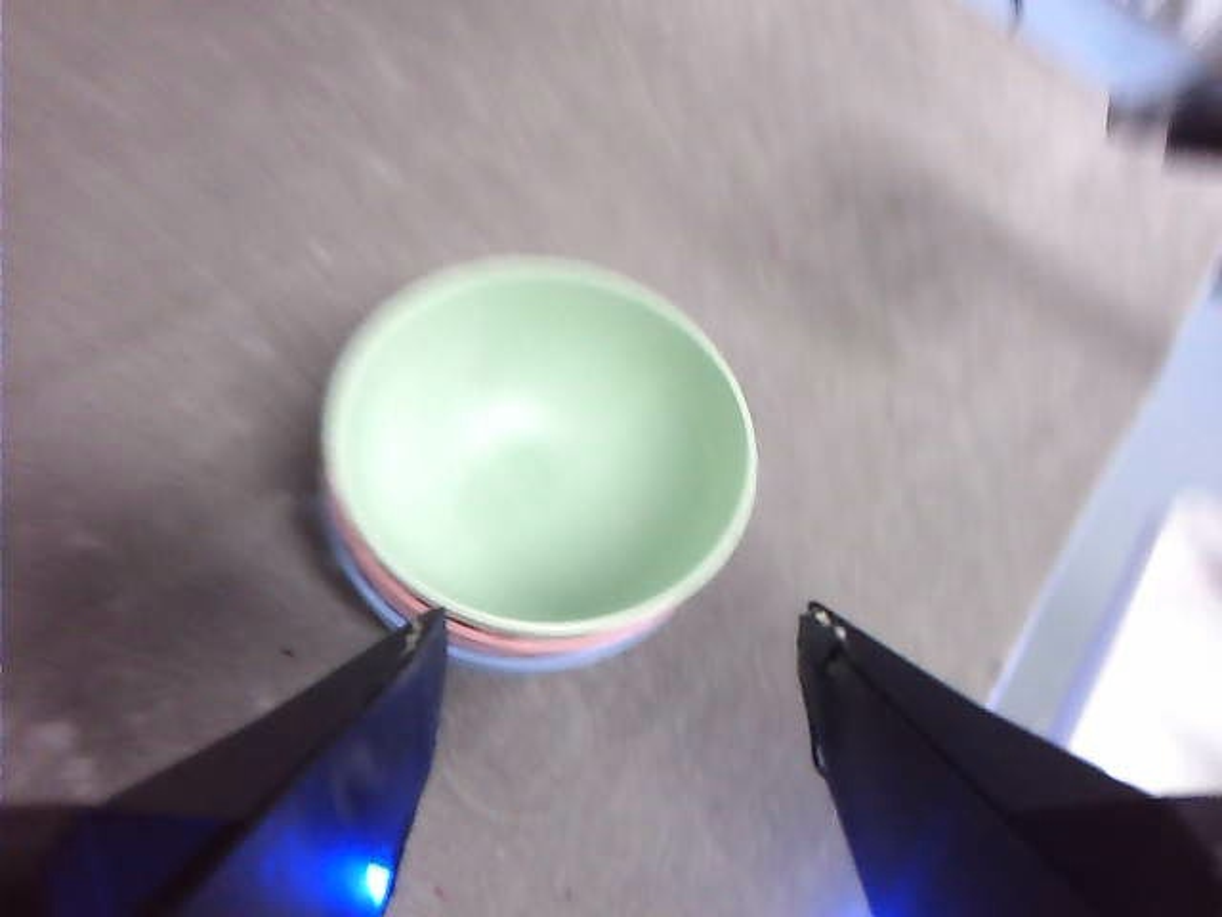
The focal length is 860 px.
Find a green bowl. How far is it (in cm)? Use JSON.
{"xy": [539, 442], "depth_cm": 39.6}
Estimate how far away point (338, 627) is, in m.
0.368
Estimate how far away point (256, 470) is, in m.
0.396
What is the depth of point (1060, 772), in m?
0.070
